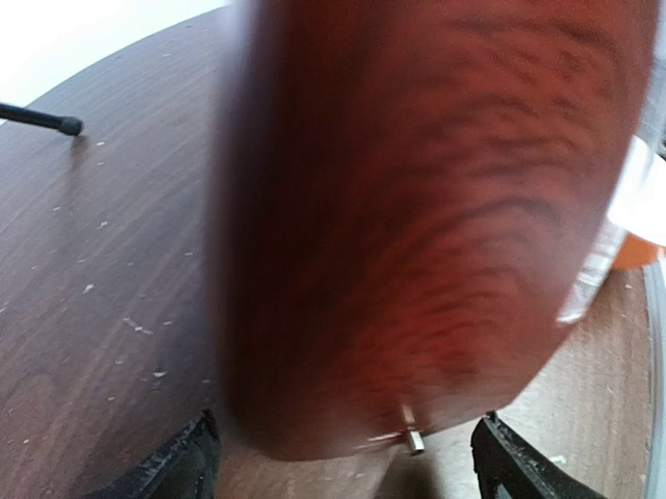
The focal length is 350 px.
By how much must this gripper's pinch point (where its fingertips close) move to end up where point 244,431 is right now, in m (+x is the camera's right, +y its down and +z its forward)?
(-0.038, 0.012, 0.022)

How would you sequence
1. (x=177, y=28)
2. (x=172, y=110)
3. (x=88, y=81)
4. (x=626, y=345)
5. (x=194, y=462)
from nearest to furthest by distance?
(x=194, y=462) → (x=626, y=345) → (x=172, y=110) → (x=88, y=81) → (x=177, y=28)

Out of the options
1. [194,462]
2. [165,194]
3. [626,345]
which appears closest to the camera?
[194,462]

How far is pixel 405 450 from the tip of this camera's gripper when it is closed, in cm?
3.3

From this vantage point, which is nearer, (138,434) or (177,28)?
(138,434)

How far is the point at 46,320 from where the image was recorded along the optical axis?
0.14m

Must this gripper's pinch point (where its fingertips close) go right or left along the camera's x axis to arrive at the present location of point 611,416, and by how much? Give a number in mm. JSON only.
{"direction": "right", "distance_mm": 120}

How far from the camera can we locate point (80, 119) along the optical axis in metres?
0.27

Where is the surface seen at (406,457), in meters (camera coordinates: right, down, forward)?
(0.023, 0.071, 0.111)

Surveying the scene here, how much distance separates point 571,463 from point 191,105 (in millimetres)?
354

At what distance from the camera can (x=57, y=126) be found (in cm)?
22.2

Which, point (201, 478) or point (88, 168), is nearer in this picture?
point (201, 478)

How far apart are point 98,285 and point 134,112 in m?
0.20

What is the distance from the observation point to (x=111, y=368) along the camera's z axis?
4.95 inches

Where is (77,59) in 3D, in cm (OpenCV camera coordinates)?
(-40.9, -30.8, 37.1)

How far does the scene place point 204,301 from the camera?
14.9 cm

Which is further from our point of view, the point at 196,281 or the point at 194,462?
the point at 196,281

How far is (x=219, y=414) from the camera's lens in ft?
0.39

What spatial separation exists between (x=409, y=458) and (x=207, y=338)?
9.4 cm

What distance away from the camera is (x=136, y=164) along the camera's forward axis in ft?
0.71

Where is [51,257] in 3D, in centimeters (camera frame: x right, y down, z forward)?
(-17.7, -0.1, 16.2)

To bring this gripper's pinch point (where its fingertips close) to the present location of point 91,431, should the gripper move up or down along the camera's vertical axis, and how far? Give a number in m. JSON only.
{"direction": "down", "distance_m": 0.019}

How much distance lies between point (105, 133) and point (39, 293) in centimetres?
17.0

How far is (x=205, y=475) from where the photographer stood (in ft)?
0.27

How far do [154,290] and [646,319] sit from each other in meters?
0.26

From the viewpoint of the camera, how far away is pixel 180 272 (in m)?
0.16
